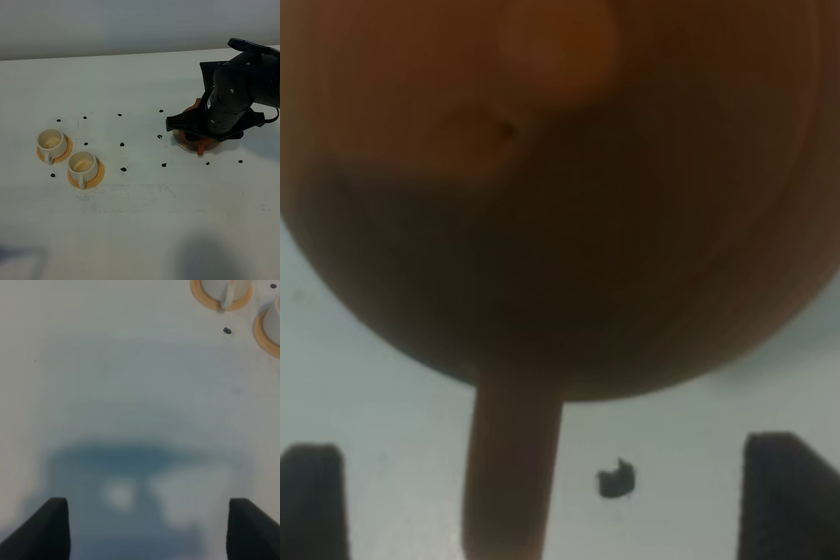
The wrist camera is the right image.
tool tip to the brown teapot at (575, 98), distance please ~47 mm
